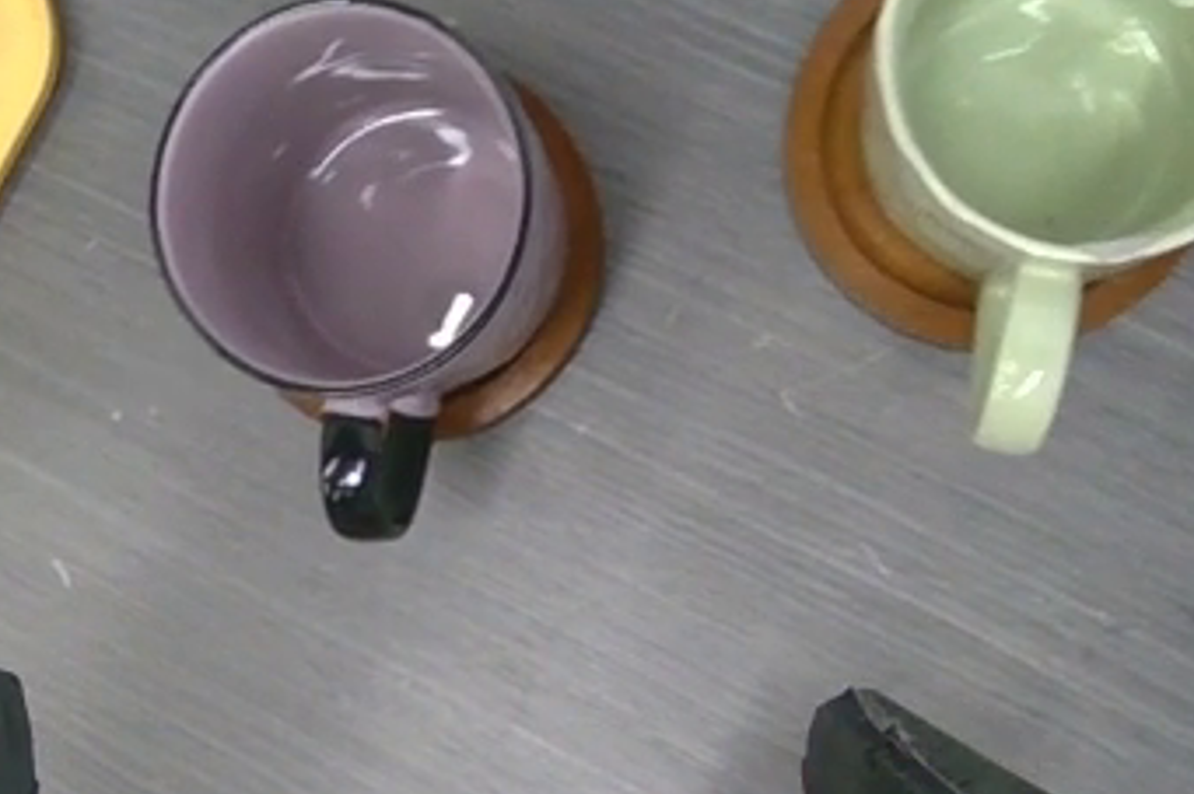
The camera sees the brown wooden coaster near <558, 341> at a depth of 41.5 centimetres.
